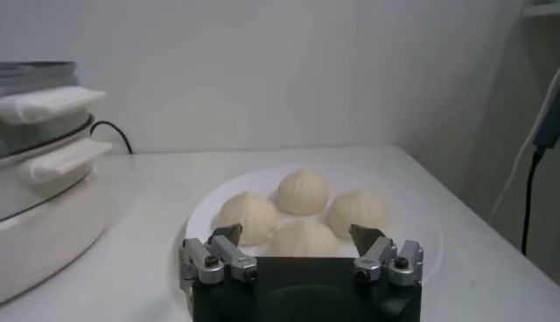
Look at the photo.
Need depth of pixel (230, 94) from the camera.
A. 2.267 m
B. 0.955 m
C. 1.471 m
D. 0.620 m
D.
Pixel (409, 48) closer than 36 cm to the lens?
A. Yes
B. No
B.
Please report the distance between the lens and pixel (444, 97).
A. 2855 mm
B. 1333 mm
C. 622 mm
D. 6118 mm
C.
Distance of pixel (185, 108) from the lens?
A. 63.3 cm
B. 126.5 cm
A.
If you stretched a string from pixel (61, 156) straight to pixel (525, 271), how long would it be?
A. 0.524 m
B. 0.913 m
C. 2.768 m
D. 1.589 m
A.
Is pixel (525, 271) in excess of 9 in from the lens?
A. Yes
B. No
A.
